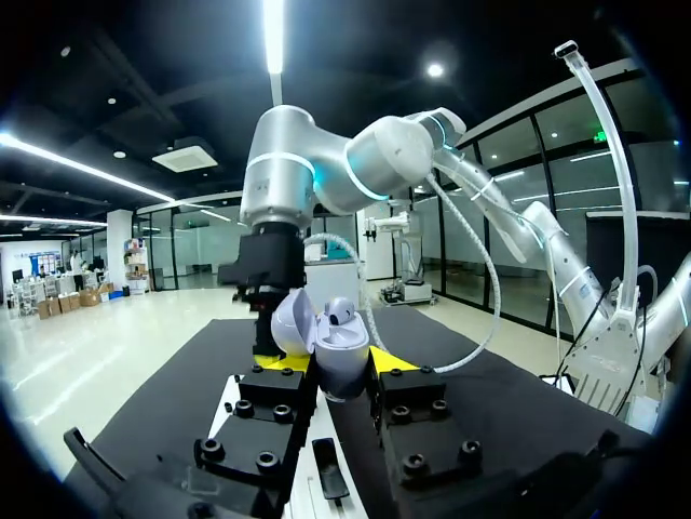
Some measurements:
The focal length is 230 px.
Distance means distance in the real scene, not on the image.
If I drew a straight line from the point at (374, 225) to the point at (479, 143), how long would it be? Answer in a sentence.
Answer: The segment joining the point at (374, 225) and the point at (479, 143) has a length of 2.06m.
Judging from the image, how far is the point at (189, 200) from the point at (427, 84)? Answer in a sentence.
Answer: The point at (189, 200) and the point at (427, 84) sit about 5.12m from each other.
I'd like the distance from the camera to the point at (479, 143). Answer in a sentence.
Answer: In this image, the depth of the point at (479, 143) is roughly 2.39m.
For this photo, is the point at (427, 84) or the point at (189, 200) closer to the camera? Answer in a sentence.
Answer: Between the point at (427, 84) and the point at (189, 200), the one that comes first in depth is the point at (427, 84).
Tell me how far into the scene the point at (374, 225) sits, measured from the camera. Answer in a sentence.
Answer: The point at (374, 225) lies at roughly 3.54m from the camera.
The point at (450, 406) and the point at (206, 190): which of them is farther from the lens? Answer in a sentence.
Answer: As for the point at (450, 406) and the point at (206, 190), the farther away is the point at (206, 190).
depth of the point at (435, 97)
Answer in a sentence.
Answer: The distance between the lens and the point at (435, 97) is 2.03m.
